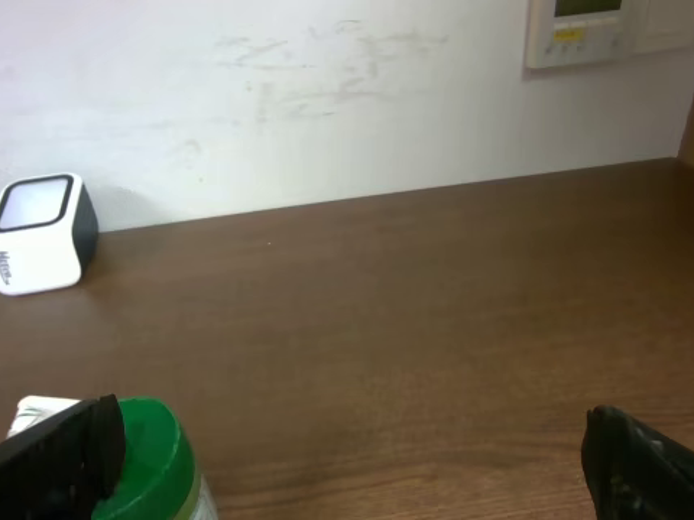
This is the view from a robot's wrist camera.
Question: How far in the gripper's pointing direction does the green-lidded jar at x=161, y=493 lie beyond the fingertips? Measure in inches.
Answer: about 2.3 inches

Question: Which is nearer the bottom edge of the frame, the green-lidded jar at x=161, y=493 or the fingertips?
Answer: the green-lidded jar at x=161, y=493

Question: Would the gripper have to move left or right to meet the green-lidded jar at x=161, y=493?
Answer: left

